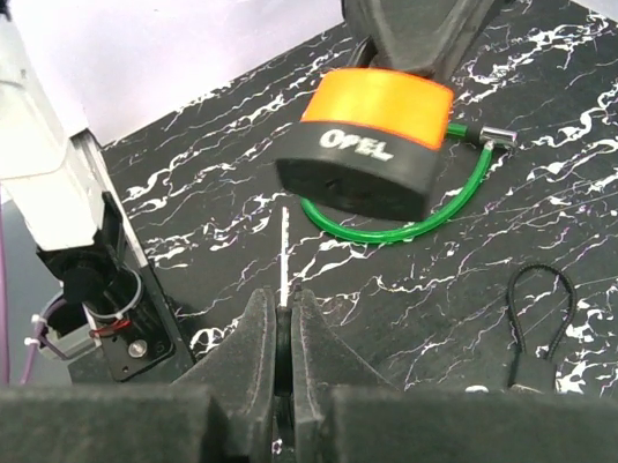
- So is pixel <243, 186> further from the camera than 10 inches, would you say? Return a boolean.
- True
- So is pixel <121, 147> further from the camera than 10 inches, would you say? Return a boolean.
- True
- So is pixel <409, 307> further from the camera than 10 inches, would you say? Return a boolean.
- True
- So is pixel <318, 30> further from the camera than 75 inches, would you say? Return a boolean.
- False
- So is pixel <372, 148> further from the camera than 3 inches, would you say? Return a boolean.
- True
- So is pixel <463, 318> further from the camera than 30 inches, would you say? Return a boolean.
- False
